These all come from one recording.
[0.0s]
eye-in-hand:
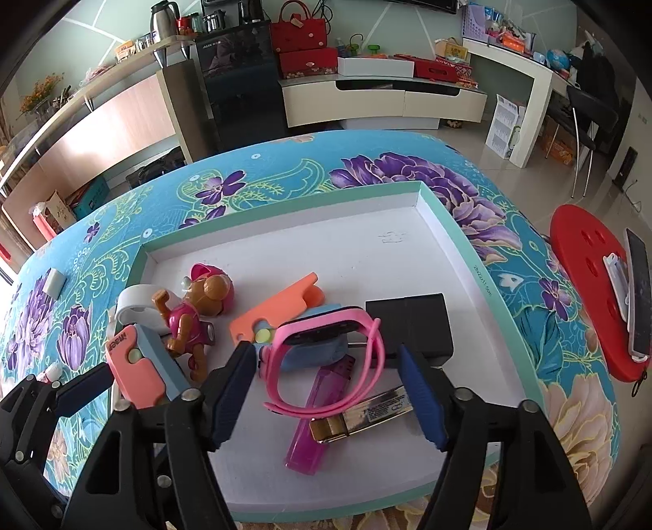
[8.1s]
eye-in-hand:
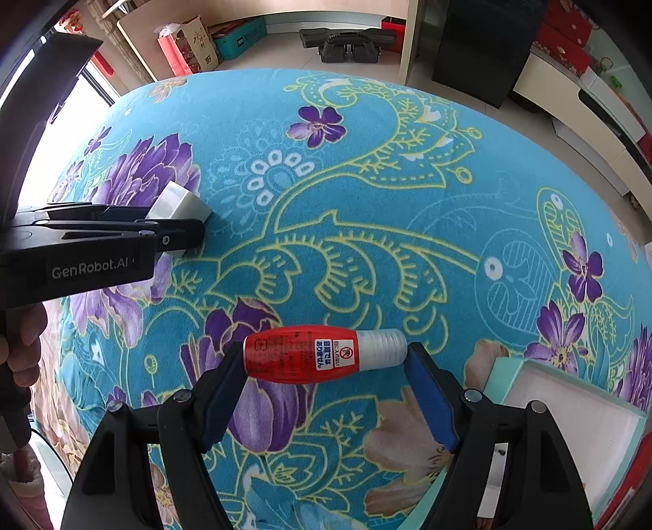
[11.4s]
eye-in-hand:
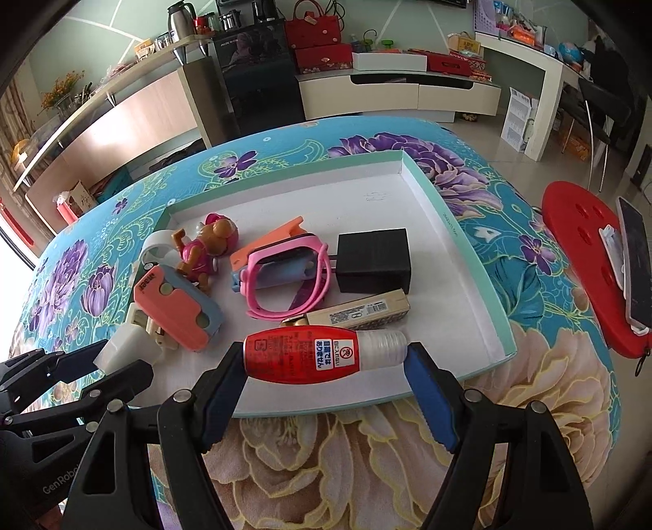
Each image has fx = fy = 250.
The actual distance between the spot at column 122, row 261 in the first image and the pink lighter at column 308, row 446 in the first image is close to 285 millimetres.
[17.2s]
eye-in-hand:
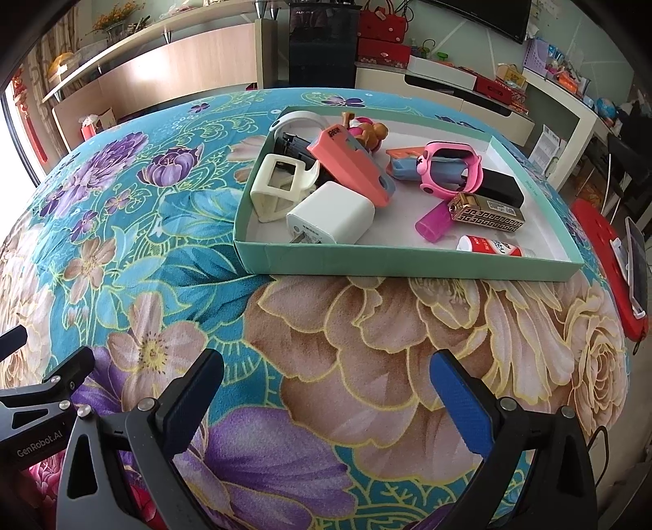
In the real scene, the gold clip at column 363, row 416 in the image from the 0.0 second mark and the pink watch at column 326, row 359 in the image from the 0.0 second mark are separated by 37 millimetres, point to point.
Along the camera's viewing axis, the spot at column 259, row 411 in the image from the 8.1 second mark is 132 millimetres out.
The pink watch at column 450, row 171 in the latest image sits 178 millimetres from the camera.
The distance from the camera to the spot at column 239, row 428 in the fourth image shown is 104 millimetres.
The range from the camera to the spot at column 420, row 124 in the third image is 339 millimetres.
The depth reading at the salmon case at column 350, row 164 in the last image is 155 millimetres.
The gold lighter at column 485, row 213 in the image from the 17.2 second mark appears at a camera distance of 159 millimetres.
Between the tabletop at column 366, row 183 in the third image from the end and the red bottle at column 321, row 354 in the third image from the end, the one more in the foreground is the red bottle.
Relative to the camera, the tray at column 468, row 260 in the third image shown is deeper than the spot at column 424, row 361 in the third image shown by 69 millimetres.
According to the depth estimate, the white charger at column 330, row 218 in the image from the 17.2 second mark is 145 millimetres from the camera.
